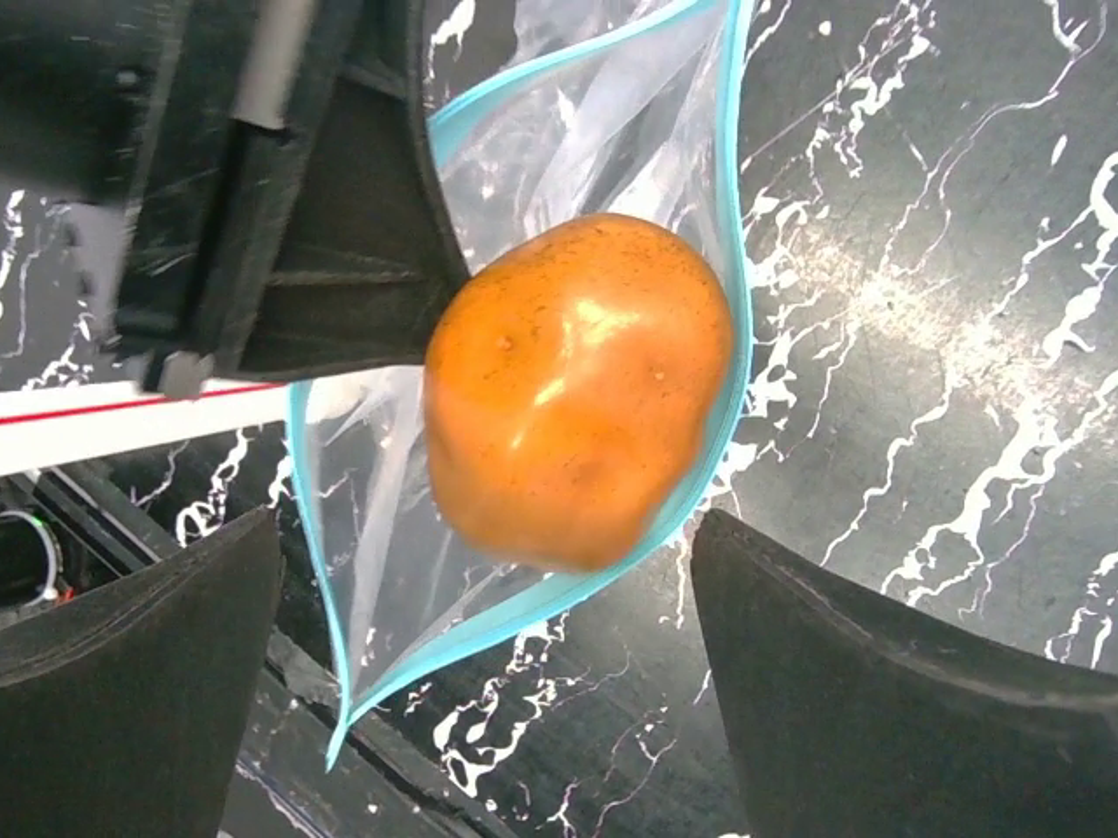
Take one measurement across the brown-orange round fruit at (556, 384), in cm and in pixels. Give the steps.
True size ≈ 6.5 cm
Edge pixels: (432, 340), (703, 436)
Size in the image = sqrt((703 - 432)^2 + (436 - 340)^2) = 288 px
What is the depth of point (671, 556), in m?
0.365
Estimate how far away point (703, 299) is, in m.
0.158
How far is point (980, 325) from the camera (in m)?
0.307
